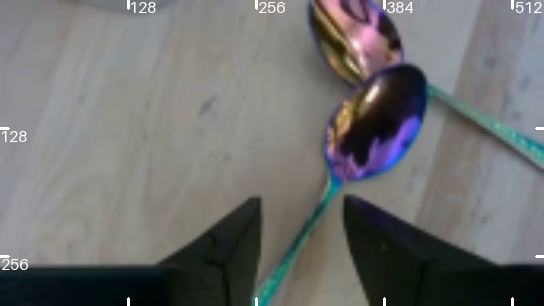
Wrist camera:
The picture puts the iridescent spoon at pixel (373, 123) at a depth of 11 centimetres.
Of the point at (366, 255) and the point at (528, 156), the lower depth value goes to the point at (366, 255).
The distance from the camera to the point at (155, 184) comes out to 13 centimetres.
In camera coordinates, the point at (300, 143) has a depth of 13 centimetres.
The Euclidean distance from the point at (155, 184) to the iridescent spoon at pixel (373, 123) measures 10 centimetres.
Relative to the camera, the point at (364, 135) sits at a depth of 11 centimetres.
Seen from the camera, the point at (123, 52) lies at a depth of 13 centimetres.
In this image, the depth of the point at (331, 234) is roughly 13 centimetres.
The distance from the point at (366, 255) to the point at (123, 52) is 14 centimetres.
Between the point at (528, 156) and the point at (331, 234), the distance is 10 centimetres.
